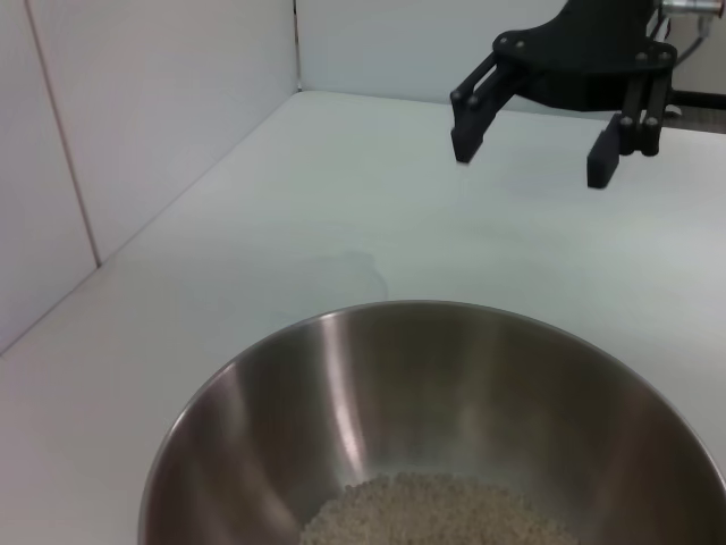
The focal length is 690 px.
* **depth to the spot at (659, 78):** 32.9 centimetres
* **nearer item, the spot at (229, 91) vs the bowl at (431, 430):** the bowl at (431, 430)
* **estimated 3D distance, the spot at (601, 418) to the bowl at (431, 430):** 8.8 centimetres
